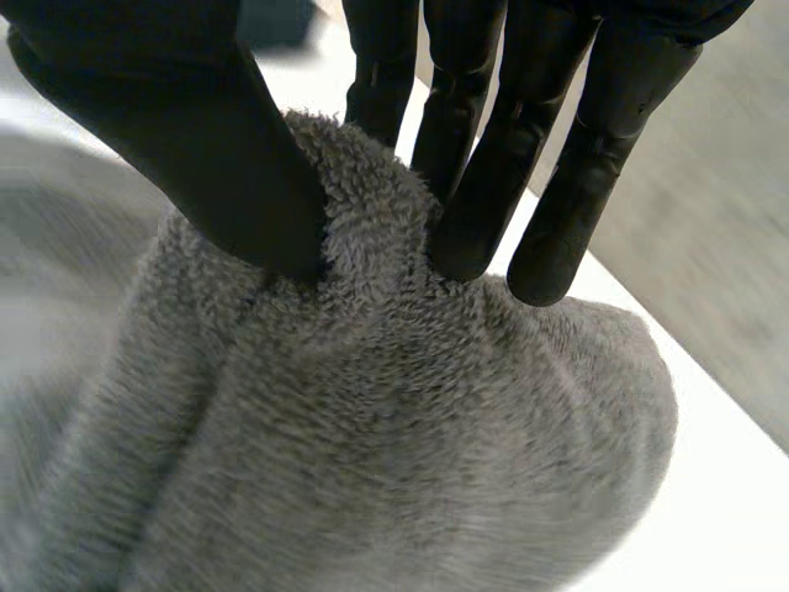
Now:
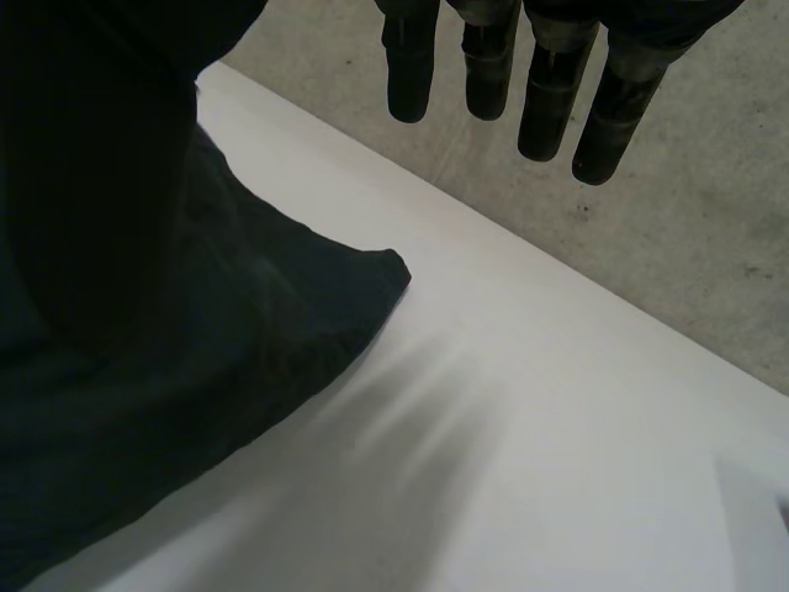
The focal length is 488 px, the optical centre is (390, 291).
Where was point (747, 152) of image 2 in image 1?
out of view
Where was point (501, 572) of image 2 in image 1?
out of view
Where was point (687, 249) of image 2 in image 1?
out of view
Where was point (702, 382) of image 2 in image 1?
out of view
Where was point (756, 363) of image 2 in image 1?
out of view
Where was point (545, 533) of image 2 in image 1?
out of view
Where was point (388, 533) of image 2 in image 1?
out of view
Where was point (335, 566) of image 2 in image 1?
out of view
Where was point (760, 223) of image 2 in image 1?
out of view
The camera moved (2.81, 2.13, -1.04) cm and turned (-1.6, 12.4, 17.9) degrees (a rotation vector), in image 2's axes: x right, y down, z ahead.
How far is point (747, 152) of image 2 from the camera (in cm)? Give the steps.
Same point in image 1: out of view, so can't triangulate
Estimated depth ≈ 54.5 cm
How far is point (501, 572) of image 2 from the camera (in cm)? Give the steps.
Same point in image 1: out of view, so can't triangulate
Estimated depth ≈ 20.3 cm
